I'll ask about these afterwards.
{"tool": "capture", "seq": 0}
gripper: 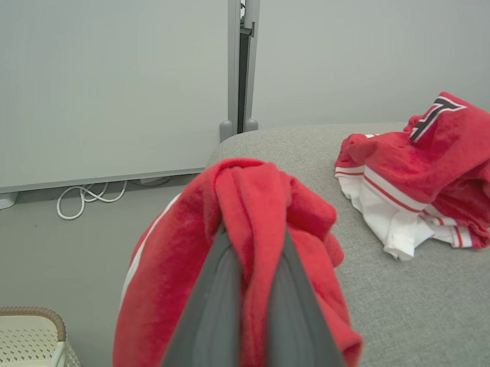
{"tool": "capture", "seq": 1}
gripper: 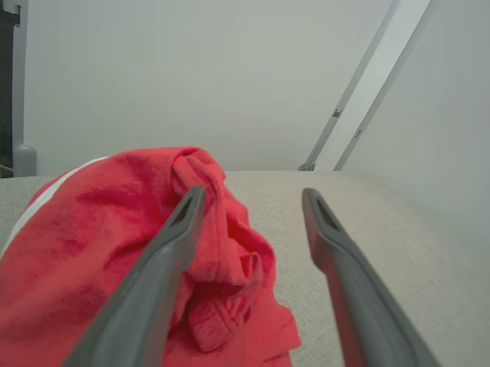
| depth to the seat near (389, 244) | 424 millimetres |
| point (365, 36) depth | 914 millimetres |
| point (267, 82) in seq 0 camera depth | 710 millimetres |
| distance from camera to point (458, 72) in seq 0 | 810 millimetres |
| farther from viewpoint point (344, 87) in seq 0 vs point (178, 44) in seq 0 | Point (344, 87) in seq 0 |
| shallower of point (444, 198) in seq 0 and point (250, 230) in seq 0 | Point (250, 230) in seq 0 |
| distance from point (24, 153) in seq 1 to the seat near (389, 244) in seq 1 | 738 millimetres |
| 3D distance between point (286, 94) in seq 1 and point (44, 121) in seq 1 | 679 millimetres |
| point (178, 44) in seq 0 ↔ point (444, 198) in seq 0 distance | 629 millimetres |
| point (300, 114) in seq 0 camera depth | 795 millimetres |
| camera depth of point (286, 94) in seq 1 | 861 millimetres |
